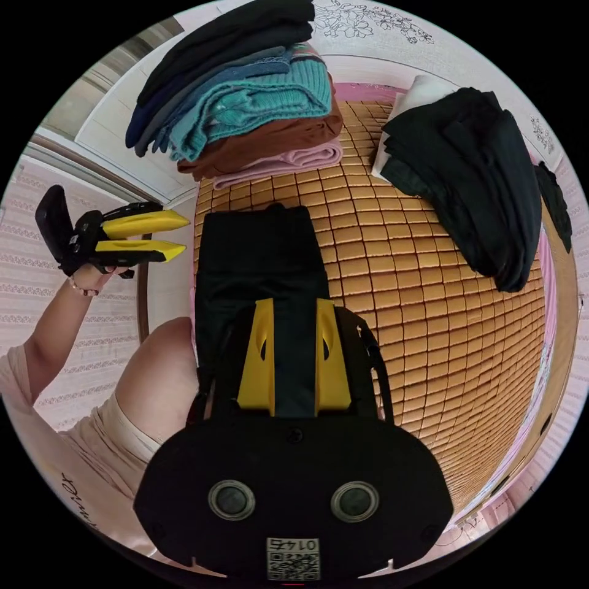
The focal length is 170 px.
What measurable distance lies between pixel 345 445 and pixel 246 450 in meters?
0.030

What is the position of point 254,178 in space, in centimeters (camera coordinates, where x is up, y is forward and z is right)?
(20.6, 24.3, -6.9)

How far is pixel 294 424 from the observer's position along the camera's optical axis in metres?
0.047

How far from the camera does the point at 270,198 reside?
246mm

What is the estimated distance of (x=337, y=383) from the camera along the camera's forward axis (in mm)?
66

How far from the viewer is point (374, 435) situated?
42 millimetres

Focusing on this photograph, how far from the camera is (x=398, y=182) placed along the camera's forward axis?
0.197 meters

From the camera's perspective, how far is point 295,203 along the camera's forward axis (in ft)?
0.768

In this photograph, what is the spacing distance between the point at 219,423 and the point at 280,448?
22 mm

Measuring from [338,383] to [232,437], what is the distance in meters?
0.046

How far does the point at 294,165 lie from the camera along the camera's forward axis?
22.6 centimetres

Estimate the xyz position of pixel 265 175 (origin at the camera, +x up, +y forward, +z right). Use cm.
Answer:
(20.9, 23.9, -4.9)

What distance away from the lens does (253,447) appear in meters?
0.040

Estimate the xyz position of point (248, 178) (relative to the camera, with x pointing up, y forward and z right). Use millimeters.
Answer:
(205, 240, -80)

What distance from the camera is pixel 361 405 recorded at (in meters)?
0.057
